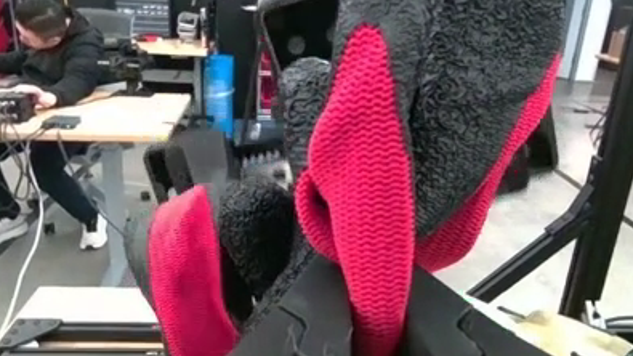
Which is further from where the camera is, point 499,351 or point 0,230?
point 0,230

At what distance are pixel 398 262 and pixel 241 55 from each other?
4.58m

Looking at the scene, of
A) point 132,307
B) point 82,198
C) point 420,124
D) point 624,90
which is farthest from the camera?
point 82,198

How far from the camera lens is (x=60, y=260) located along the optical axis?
2.47 meters

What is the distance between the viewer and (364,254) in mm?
78

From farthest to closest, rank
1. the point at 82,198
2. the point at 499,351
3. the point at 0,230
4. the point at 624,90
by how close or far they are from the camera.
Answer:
the point at 0,230 > the point at 82,198 > the point at 624,90 > the point at 499,351

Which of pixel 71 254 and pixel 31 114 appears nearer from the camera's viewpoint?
pixel 31 114

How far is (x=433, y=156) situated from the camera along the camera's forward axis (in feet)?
0.31

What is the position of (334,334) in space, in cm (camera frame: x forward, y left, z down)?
(6.8, -0.2, 2.0)

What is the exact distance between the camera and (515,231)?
120.79 inches

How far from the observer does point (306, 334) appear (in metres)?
0.07

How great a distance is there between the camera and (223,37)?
4452mm

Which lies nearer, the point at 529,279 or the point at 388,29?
the point at 388,29

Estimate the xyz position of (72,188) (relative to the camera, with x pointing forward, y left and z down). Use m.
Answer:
(2.406, 1.137, 0.049)

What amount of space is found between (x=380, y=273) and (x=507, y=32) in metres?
0.05

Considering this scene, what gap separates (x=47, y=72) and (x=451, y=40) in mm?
2457

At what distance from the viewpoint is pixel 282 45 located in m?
0.24

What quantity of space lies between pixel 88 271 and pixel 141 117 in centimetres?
83.1

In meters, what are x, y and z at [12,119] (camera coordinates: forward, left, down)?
(1.884, 1.116, -0.214)

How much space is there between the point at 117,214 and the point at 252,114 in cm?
233.4

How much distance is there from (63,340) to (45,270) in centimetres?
194.5

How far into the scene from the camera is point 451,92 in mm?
91

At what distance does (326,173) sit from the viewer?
0.08 metres
